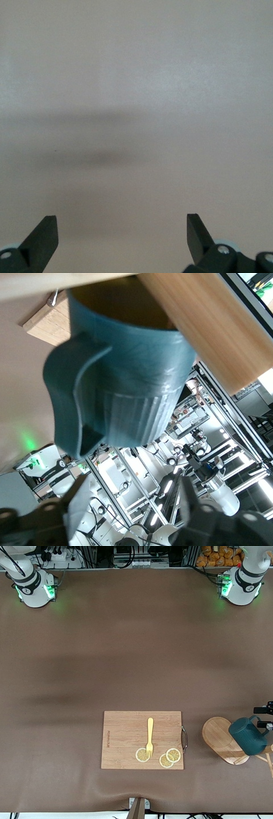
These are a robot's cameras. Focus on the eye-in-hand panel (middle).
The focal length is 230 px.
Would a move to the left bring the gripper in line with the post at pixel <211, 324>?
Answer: no
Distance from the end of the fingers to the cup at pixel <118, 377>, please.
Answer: approx. 0.093 metres
